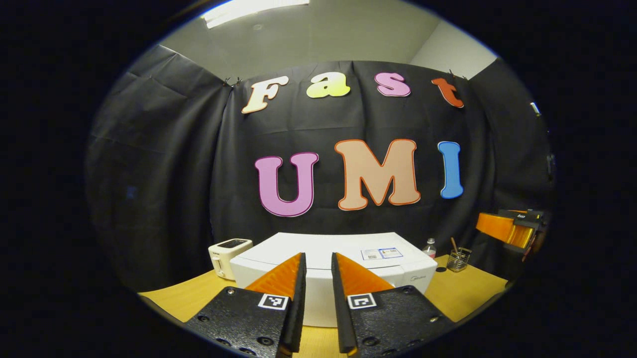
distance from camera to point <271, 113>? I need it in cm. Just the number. 72.6
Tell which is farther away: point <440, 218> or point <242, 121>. point <242, 121>
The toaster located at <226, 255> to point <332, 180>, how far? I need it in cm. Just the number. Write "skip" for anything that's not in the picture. 51.9
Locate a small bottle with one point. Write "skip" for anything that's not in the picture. <430, 247>
